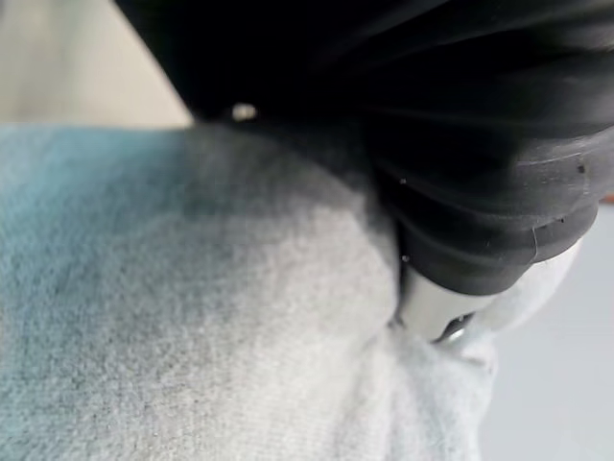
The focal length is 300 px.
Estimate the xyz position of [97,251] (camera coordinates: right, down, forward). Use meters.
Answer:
(-0.050, 0.001, 0.070)

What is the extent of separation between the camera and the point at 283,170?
0.258ft

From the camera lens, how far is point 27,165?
7.3 cm

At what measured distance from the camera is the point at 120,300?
0.07 meters

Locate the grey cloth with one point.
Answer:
[192,317]

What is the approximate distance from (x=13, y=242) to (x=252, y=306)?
2.15 inches

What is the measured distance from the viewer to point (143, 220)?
0.243ft

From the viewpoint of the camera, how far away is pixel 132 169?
0.247 ft

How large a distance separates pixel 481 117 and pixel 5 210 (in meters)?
0.10

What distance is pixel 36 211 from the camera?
0.229 feet

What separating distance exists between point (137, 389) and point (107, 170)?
0.170 feet

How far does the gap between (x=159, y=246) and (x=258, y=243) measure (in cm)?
2.4

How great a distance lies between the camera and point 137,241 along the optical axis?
0.238 feet

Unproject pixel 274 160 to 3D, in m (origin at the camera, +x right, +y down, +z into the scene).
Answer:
(-0.010, -0.023, 0.079)

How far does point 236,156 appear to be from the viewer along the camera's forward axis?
0.258ft
